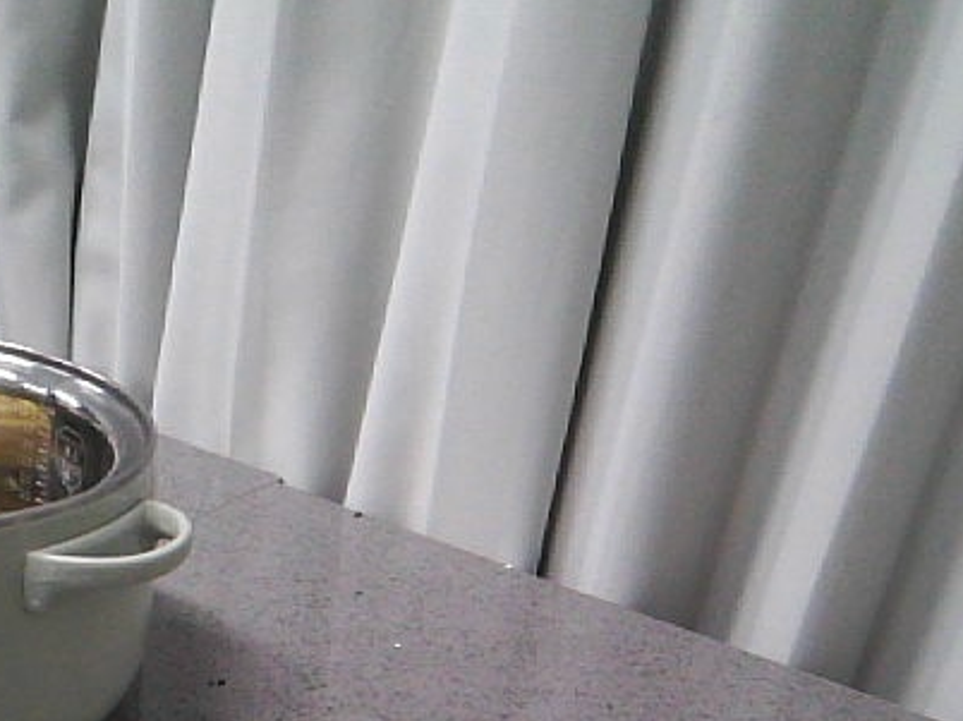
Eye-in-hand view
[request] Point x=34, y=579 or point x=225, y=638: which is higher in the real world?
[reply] point x=34, y=579
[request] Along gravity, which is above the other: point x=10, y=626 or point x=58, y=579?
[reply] point x=58, y=579
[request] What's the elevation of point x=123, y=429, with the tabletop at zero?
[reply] 5.0 inches
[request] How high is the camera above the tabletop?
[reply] 12.7 inches
